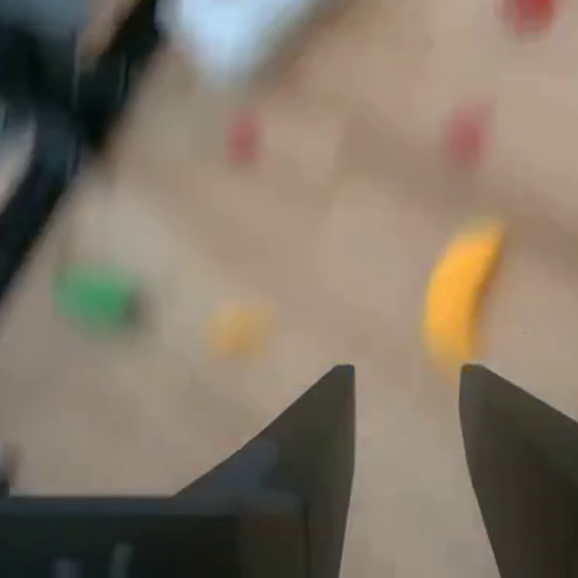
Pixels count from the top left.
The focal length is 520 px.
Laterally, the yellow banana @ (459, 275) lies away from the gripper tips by five centimetres right.
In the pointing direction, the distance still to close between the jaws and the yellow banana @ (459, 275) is twenty-four centimetres.
